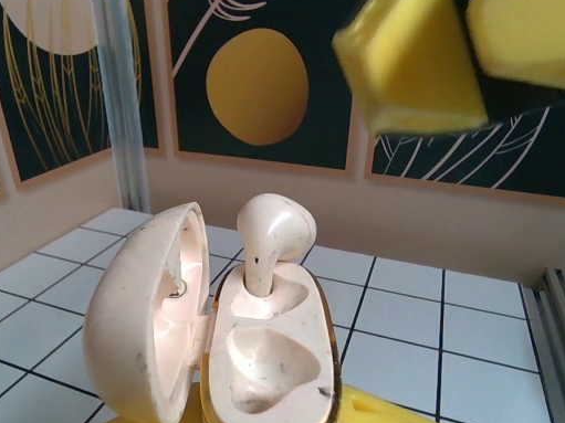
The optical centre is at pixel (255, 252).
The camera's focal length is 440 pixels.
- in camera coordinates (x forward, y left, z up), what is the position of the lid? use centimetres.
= (6.5, 1.6, -1.2)
